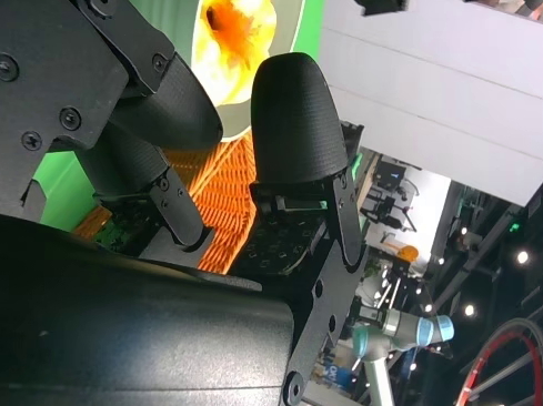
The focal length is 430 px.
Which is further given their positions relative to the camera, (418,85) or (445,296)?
(445,296)

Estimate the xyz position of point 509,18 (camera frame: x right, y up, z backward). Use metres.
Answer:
(1.215, 0.946, -2.115)

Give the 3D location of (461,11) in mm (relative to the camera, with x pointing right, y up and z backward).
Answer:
(996, 1005, -2190)

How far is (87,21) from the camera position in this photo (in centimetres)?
7.0

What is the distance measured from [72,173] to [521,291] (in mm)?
5841

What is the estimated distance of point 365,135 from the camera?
2.929 meters

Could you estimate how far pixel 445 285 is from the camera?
21.018 ft

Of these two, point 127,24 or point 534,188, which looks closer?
point 127,24

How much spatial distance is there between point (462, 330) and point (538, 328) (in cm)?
160.5

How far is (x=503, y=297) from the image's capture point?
17.277 ft

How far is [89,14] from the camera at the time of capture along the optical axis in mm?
69

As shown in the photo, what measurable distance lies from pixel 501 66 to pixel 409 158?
2.716ft

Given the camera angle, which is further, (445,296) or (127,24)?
(445,296)

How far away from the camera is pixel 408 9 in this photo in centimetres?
229.1

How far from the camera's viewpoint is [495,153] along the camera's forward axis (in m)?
2.603

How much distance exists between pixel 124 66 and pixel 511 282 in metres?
6.094

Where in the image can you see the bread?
(244, 6)

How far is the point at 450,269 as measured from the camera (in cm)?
630.8
